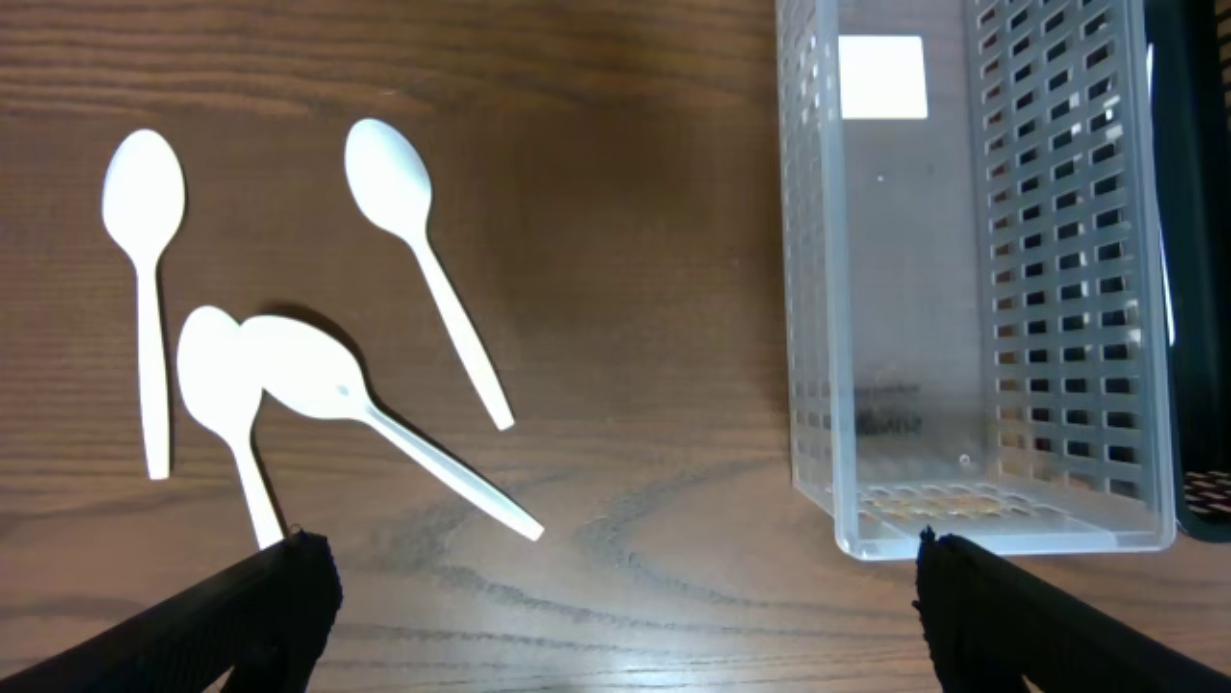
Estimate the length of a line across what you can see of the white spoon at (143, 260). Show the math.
Physical span ≈ 14.7 cm
Endpoints: (143, 129), (143, 434)
Span in the image = 434 - 129 = 305 px
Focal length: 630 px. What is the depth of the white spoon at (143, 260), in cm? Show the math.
Depth = focal length * physical span / span in the image = 630 * 14.7 / 305 = 30.4 cm
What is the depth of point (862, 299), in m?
0.318
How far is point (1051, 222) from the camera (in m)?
0.275
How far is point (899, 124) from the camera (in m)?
0.324
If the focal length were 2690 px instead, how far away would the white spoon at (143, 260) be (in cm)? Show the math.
Depth = focal length * physical span / span in the image = 2690 * 14.7 / 305 = 129.6 cm
